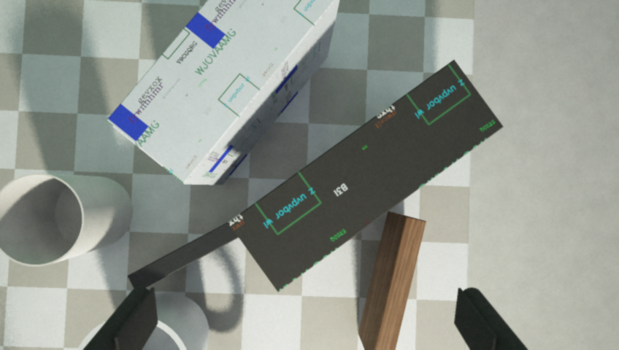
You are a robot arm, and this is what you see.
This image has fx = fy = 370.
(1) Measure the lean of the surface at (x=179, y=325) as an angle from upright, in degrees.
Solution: 1
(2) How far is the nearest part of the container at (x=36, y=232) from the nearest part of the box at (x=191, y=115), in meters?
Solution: 0.056
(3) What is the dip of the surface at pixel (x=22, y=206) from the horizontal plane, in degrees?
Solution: 90
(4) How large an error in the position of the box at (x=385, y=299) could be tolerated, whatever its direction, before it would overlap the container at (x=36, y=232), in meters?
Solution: 0.213
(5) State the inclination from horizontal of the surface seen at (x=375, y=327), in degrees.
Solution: 89
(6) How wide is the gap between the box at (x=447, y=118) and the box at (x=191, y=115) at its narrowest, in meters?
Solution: 0.034
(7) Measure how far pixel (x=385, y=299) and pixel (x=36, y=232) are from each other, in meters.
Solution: 0.268
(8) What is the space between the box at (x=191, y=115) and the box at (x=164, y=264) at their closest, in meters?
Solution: 0.031
